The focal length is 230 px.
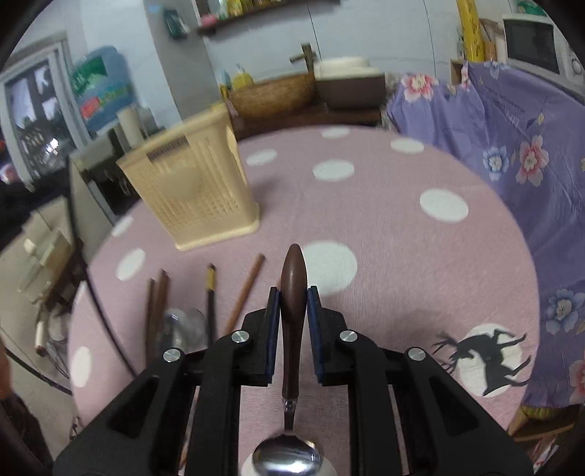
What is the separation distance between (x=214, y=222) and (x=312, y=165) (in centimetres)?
20.8

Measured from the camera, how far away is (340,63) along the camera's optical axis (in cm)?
50.9

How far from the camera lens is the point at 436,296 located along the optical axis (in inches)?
6.62

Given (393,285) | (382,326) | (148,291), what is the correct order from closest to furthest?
(382,326)
(393,285)
(148,291)

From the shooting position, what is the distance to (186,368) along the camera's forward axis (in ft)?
0.198

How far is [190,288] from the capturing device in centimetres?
24.4

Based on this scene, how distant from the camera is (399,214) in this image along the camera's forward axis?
25.4cm

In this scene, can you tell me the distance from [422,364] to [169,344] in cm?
21.8

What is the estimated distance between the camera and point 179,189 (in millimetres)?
237

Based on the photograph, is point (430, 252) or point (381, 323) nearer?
point (381, 323)

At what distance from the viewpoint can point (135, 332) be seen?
0.207m

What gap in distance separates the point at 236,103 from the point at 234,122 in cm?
15.2

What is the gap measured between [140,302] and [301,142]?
0.456m

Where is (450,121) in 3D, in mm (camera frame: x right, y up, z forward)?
(491, 359, 504)

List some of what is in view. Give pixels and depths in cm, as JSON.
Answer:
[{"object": "metal spoon", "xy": [292, 311], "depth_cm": 11.1}]

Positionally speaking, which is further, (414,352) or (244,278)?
(244,278)

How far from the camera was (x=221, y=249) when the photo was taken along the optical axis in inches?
11.10

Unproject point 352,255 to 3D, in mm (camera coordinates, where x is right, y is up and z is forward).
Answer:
(61, -20, 227)
